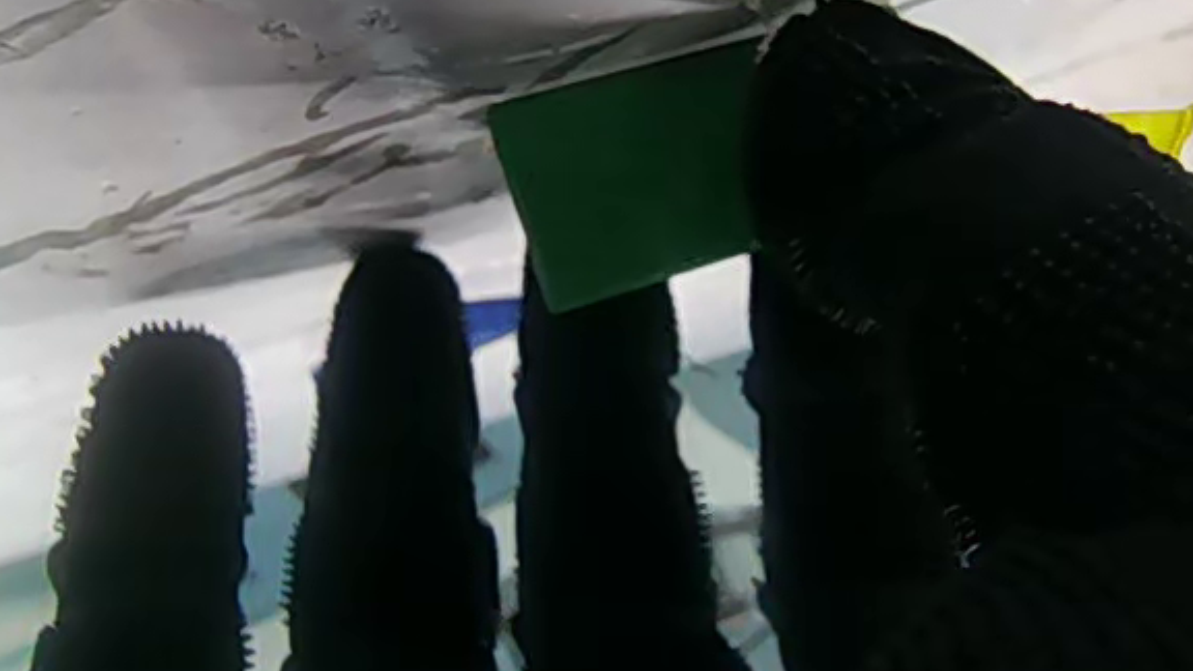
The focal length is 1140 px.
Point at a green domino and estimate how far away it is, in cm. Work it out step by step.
Location: (628, 170)
Opposite edges: (623, 69), (687, 272)
Apparent span = sqrt((687 - 623)**2 + (272 - 69)**2) = 213 px
Physical span ~ 1.7 cm
Depth = focal length * physical span / apparent span = 1140 * 1.7 / 213 = 9.1 cm
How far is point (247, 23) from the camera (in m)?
0.078
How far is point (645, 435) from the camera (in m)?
0.111
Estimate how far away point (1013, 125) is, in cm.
6.9
